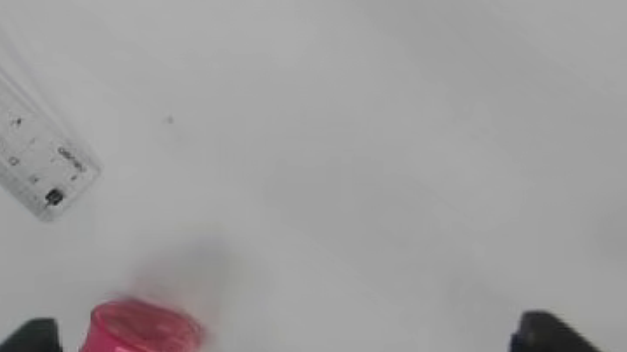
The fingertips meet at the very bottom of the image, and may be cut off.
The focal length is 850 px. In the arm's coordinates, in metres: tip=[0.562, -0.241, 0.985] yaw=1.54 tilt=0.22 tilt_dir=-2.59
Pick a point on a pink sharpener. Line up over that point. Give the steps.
Pink sharpener: at (140, 345)
Where the gripper would land: (334, 101)
Offset right in the image ≈ -0.065 m
Offset up in the image ≈ -0.080 m
Image right, in the arm's axes = (cos(yaw), sin(yaw)) = (cos(1.54), sin(1.54)) = (0.031, 1.000)
Image up, in the arm's axes = (-sin(yaw), cos(yaw)) = (-1.000, 0.031)
Move = offset right × image right + offset up × image up = -0.065 × (0.031, 1.000) + (-0.080) × (-1.000, 0.031) = (0.078, -0.067) m
New position = tip + move = (0.562, -0.241) + (0.078, -0.067) = (0.640, -0.308) m
Distance to move = √(0.078² + (-0.067)²) = 0.103 m
Already lined up (within 0.02 m)? 0.103 ≥ 0.02, so no
